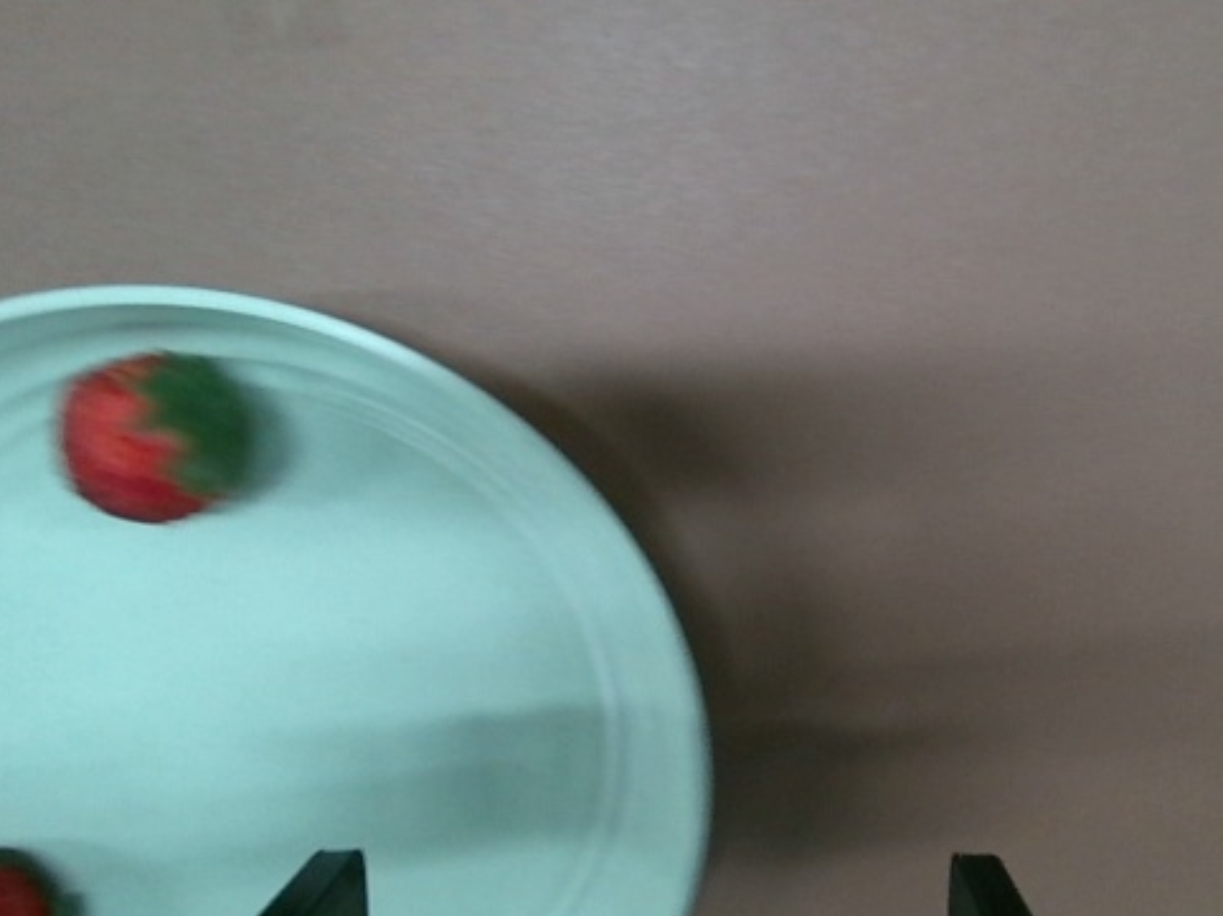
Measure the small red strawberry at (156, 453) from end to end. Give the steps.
Physical size ≈ 3.1 cm
Opposite edges: (156, 353), (156, 521)
Size in the image = 521 − 353 = 168 px
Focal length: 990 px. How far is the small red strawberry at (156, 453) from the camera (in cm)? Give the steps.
Depth = focal length × physical size / size in the image = 990 × 3.1 / 168 = 18.3 cm
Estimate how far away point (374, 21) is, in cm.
18.7
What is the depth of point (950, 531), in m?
0.215
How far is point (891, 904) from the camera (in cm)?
23.5
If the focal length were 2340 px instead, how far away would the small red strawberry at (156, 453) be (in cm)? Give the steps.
Depth = focal length × physical size / size in the image = 2340 × 3.1 / 168 = 43.2 cm
